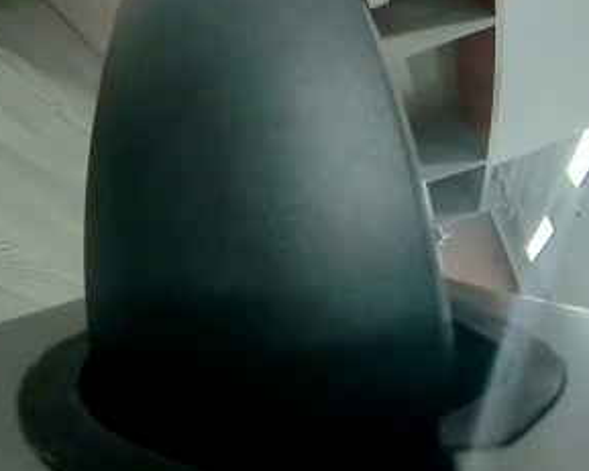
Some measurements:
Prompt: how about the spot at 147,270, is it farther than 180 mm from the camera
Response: no

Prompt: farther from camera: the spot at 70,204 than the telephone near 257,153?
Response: yes

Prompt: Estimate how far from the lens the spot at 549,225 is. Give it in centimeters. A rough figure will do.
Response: Roughly 327 cm.

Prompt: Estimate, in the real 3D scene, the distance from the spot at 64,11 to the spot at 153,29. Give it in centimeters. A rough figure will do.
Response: About 45 cm.

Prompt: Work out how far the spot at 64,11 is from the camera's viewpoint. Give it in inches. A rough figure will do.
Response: Looks like 12 in.

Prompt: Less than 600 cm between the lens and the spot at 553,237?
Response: yes

